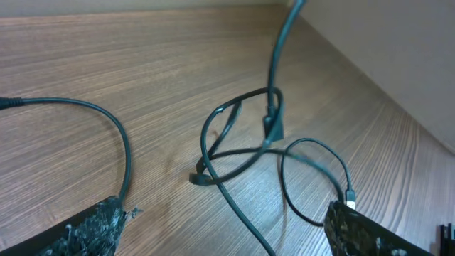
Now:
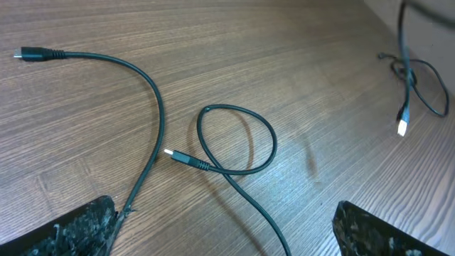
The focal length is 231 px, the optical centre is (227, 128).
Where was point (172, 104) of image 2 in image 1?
[138, 140]
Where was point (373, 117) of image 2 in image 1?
[331, 130]
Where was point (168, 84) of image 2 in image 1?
[133, 121]
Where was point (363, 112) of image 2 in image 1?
[321, 126]
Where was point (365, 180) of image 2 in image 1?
[329, 190]
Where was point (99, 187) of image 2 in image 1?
hidden
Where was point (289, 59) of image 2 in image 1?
[249, 84]
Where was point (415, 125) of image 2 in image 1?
[368, 133]
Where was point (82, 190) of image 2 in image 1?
hidden
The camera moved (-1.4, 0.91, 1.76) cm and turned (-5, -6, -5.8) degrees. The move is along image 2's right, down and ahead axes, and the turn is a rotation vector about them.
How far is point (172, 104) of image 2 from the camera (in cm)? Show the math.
In image 1: (138, 140)
Lens distortion: small
Without the rotation = (138, 140) rotated by (5, 6, 5.8) degrees = (165, 112)
Disparity in y = 112 - 104 = 8 px, too small to triangulate
Depth ≈ 29.8 cm
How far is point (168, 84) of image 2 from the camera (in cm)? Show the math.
In image 1: (133, 121)
Lens distortion: small
Without the rotation = (133, 121) rotated by (5, 6, 5.8) degrees = (162, 93)
Disparity in y = 93 - 84 = 9 px, too small to triangulate
Depth ≈ 31.1 cm
